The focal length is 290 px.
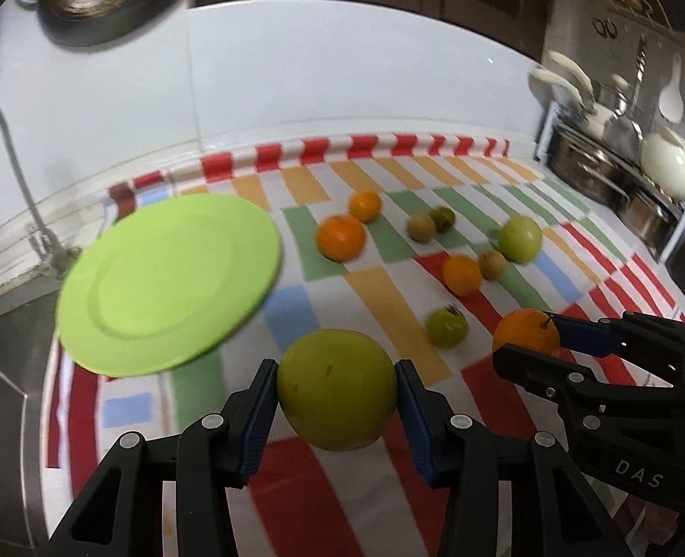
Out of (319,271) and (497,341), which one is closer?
(497,341)

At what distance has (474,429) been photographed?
7.2cm

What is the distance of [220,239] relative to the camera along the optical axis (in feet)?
0.837

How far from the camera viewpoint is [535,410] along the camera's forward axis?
15.7 cm

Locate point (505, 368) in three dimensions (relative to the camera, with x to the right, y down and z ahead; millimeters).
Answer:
(82, 44, 125)

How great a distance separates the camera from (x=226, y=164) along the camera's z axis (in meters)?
0.344

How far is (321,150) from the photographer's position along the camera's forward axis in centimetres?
38.5

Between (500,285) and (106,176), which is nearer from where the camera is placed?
(500,285)

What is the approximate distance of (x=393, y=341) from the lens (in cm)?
19.7

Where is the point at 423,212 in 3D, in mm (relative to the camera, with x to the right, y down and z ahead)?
(93, -76, 320)

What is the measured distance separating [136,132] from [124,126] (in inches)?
0.80

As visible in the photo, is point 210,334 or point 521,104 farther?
point 521,104

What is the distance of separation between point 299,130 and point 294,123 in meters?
0.012

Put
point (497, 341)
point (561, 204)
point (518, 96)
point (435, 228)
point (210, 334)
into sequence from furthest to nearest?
1. point (518, 96)
2. point (561, 204)
3. point (435, 228)
4. point (210, 334)
5. point (497, 341)

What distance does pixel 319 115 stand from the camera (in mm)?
373

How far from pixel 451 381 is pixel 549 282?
0.176 meters

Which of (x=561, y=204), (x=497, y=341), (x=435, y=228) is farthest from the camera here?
(x=561, y=204)

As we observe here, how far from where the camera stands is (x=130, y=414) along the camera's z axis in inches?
5.45

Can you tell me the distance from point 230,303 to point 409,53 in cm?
42.9

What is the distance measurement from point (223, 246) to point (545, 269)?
33.1cm

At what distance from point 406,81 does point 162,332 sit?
0.459m

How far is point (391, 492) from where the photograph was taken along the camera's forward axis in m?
0.125

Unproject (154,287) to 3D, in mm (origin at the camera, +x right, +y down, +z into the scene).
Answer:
(-161, 6, 214)
